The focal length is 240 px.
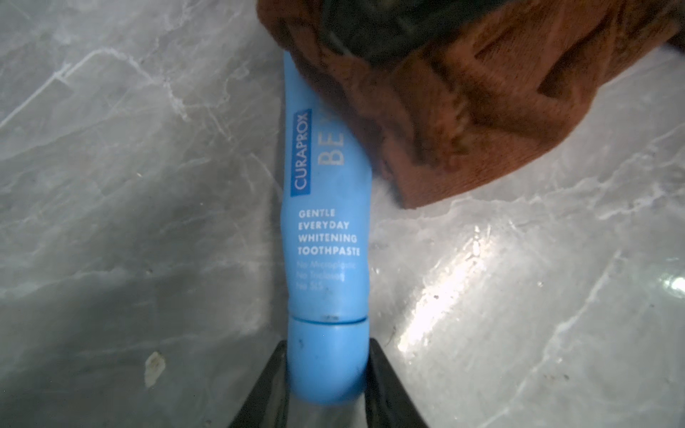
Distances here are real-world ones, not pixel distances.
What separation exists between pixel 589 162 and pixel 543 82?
0.04 metres

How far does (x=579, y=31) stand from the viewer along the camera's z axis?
91 millimetres

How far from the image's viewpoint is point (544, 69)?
0.09 metres

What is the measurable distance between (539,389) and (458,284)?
5.0 cm

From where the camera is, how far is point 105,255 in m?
0.11

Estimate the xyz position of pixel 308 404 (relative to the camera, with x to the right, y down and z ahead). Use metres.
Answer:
(-0.010, 0.074, 0.099)

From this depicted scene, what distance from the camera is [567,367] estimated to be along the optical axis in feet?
0.32

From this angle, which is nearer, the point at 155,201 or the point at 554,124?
the point at 554,124

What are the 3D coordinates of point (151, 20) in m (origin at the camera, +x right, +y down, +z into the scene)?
(-0.091, -0.092, 0.120)

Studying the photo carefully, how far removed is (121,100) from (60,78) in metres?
0.04

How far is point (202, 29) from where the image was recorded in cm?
11.9

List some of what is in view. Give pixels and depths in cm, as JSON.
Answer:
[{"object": "blue toothpaste tube", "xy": [326, 222], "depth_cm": 8.3}]

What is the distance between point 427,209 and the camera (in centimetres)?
10.7

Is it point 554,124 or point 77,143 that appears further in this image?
point 77,143

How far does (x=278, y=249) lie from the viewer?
10.6 centimetres

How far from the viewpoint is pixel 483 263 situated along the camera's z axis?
0.10m

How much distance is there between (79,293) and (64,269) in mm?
13
